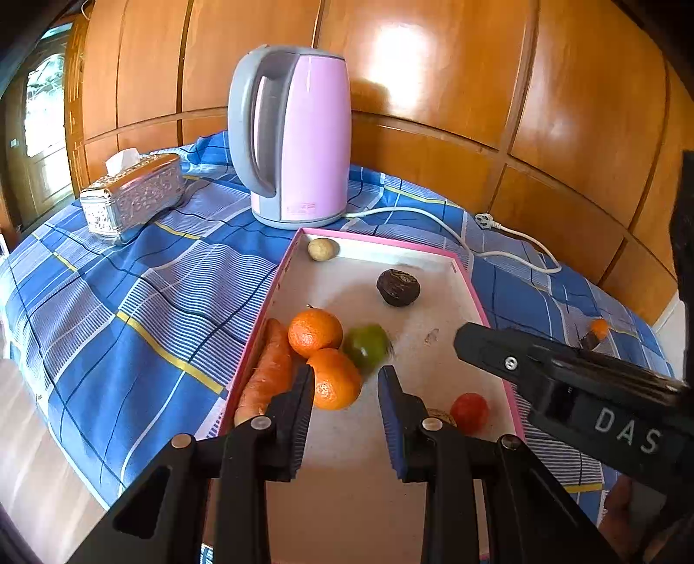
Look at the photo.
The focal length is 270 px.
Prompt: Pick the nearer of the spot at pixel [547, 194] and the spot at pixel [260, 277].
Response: The spot at pixel [260, 277].

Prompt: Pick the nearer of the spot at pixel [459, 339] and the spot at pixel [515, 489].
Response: The spot at pixel [515, 489].

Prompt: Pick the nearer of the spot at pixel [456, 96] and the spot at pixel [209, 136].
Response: The spot at pixel [456, 96].

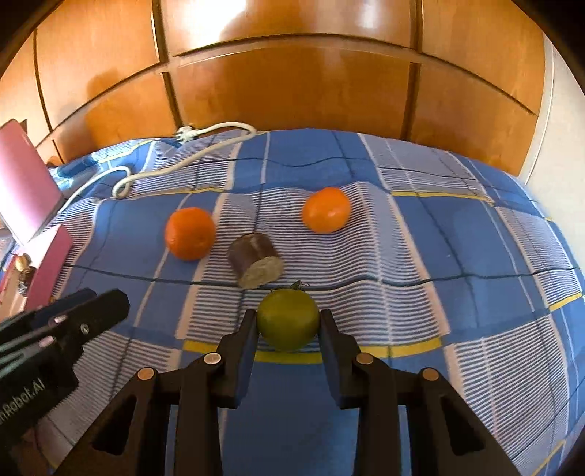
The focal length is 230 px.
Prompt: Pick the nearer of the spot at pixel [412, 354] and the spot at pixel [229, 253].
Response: The spot at pixel [412, 354].

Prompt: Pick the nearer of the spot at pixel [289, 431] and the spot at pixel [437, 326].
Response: The spot at pixel [289, 431].

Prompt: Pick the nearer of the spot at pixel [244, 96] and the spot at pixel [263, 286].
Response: The spot at pixel [263, 286].

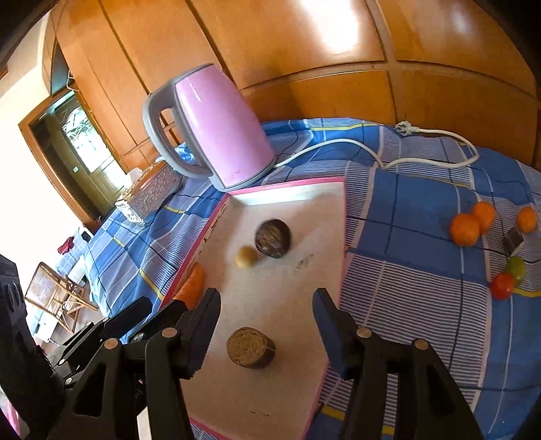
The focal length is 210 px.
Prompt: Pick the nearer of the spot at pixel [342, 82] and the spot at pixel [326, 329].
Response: The spot at pixel [326, 329].

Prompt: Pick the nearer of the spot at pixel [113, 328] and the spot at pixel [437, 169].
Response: The spot at pixel [113, 328].

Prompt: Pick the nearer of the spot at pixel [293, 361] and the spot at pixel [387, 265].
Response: The spot at pixel [293, 361].

